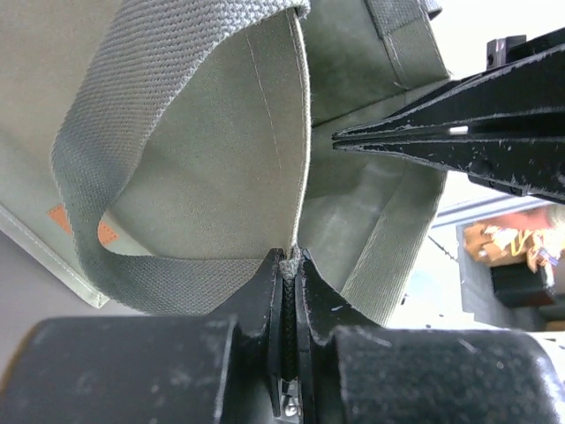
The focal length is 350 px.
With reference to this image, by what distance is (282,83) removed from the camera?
0.385ft

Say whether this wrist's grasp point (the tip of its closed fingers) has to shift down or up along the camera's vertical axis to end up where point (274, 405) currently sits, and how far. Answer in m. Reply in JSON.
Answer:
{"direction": "down", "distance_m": 0.022}

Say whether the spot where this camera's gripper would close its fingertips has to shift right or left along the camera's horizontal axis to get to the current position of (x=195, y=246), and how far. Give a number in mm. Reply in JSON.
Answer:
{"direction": "left", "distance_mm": 47}

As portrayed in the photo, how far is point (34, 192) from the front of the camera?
28.0 centimetres

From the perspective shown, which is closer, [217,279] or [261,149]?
[261,149]

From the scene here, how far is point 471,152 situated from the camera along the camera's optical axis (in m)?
0.15

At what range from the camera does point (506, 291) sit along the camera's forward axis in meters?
3.44

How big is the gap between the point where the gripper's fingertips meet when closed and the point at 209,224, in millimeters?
45

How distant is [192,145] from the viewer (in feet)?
0.51

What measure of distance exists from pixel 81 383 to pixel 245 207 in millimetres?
127

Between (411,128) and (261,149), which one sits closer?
(261,149)

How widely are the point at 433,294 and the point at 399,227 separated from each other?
2.194 feet

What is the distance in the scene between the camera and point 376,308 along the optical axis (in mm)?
176

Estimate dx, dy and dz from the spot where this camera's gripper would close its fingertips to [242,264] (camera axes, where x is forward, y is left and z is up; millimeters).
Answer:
(10, 22, -5)

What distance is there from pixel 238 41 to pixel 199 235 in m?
0.09

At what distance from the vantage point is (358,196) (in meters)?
0.23

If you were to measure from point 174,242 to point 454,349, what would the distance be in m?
0.17

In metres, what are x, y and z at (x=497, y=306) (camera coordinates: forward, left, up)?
(3.494, -2.154, -0.956)

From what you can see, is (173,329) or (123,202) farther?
(123,202)

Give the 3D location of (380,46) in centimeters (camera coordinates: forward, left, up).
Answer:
(21.8, -5.9, 10.6)

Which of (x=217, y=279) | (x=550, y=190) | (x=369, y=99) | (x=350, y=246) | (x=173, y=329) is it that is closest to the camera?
(x=173, y=329)

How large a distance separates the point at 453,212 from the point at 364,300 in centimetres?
57.5

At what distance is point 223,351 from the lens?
34 mm

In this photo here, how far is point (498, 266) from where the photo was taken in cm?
362.2

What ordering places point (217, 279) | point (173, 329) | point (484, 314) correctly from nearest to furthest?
point (173, 329) < point (217, 279) < point (484, 314)

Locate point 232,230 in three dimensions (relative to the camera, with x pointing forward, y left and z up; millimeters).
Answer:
(163, 26, -8)

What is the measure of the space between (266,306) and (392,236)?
5.20 inches
